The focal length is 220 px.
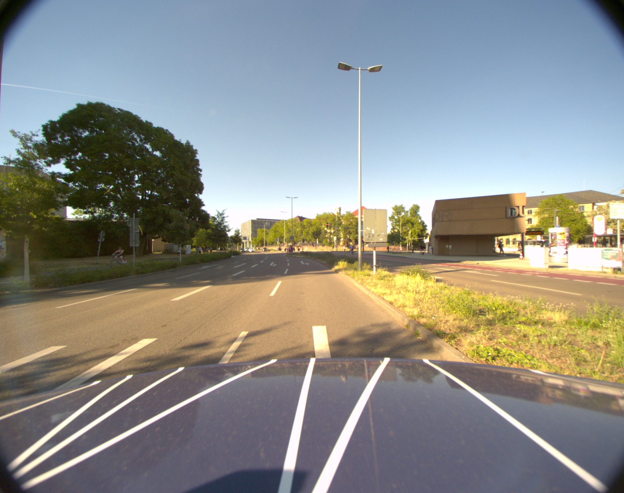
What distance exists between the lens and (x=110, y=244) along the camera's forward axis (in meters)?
33.7

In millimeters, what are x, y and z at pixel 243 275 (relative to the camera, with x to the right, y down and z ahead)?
(-4439, 1664, 14011)

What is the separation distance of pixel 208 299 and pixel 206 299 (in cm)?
6

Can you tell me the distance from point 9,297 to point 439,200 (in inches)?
1410

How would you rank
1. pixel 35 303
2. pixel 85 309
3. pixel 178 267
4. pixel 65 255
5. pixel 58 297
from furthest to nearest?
pixel 65 255 > pixel 178 267 > pixel 58 297 > pixel 35 303 > pixel 85 309

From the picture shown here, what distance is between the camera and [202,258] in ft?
80.6

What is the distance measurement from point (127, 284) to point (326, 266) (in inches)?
482

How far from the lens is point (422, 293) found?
7.20 meters

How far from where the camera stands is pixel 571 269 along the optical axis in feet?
42.2

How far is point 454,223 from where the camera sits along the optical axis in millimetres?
28336

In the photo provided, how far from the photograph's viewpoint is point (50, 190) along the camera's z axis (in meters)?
8.35

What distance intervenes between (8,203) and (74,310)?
17.9ft

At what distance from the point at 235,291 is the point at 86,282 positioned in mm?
8012

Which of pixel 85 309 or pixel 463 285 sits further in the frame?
pixel 463 285

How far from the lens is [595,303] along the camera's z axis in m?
6.26

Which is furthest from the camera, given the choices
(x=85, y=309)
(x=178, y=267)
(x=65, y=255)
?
(x=65, y=255)

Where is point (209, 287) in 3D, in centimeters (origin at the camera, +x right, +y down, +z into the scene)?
(-465, 173, 982)

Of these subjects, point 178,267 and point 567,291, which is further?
point 178,267

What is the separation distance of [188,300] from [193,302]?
39 centimetres

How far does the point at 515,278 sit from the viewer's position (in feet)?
35.7

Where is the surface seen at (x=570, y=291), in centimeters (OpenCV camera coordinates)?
(921, 152, 783)

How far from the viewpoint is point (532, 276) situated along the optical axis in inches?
446
